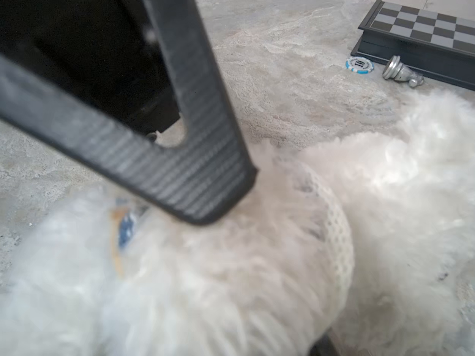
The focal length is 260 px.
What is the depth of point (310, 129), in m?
0.30
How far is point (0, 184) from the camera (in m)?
0.24
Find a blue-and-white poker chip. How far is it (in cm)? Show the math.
Pixel: (358, 64)
Edges: (346, 62), (373, 68)
Span in pixels = sqrt((373 - 346)^2 + (68 - 62)^2) = 28 px
True span ≈ 4.0 cm
Distance from the camera = focal length * true span / span in pixels = 260 * 4.0 / 28 = 37.1 cm
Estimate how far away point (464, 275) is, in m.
0.20
